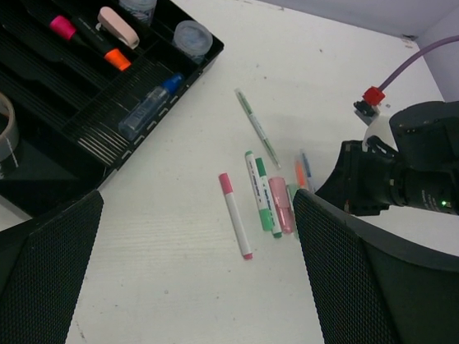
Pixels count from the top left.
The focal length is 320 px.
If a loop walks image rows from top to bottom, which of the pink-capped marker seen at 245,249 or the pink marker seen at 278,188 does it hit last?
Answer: the pink-capped marker
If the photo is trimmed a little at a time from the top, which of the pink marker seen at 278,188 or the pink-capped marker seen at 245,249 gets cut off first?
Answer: the pink marker
